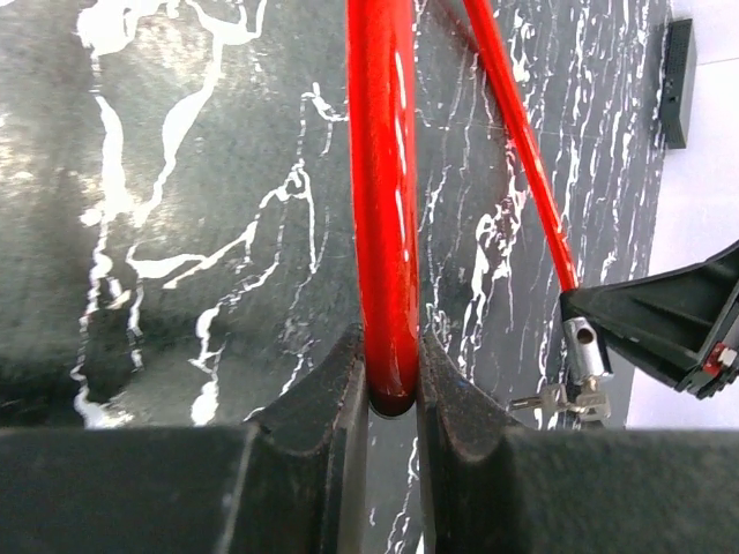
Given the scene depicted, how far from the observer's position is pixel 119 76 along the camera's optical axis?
133 mm

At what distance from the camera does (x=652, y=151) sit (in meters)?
0.672

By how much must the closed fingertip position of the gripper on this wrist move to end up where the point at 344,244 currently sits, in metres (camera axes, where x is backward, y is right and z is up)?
(-0.054, -0.017, 0.032)

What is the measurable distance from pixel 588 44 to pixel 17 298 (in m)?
0.451

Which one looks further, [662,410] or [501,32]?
[662,410]

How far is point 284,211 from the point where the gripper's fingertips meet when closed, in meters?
0.063

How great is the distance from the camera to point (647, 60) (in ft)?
1.991

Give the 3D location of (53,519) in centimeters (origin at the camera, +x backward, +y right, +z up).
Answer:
(-3.1, -1.9, -1.5)

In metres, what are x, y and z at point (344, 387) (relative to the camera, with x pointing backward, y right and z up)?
(-0.098, -0.005, -0.022)

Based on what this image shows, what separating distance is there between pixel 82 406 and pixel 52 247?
41mm

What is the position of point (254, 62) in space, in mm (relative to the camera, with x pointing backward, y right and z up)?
(-164, -37, 69)

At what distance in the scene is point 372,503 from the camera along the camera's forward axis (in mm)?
233

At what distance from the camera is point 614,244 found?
549 millimetres

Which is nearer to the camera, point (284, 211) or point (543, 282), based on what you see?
point (284, 211)

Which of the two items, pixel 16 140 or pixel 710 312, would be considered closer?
pixel 16 140

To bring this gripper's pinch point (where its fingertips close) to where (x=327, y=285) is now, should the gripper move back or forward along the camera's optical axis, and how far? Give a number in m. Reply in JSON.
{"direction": "forward", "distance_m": 0.049}

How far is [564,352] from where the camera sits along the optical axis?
0.435 metres

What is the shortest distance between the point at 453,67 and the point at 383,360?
0.644 feet

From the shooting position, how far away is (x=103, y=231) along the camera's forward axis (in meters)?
0.133

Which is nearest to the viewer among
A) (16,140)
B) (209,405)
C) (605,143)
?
(16,140)

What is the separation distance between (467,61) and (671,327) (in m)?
0.192

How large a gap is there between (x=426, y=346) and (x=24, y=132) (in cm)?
10.6

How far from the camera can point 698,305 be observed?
0.922ft

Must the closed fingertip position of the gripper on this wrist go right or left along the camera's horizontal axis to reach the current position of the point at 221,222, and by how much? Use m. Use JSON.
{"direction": "left", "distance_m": 0.053}

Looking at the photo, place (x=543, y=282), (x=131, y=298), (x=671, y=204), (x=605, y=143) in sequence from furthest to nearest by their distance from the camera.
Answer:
(x=671, y=204) > (x=605, y=143) > (x=543, y=282) > (x=131, y=298)

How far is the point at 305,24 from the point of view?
178 mm

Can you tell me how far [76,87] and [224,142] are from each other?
4.2cm
